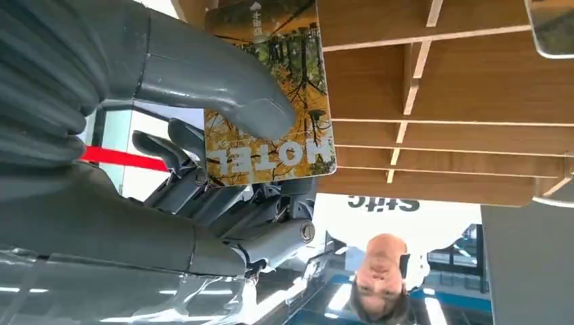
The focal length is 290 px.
[INFO] the spot at pixel (550, 74) z-depth: 6.1 inches
[INFO] wooden divider box (x, y): (461, 88)
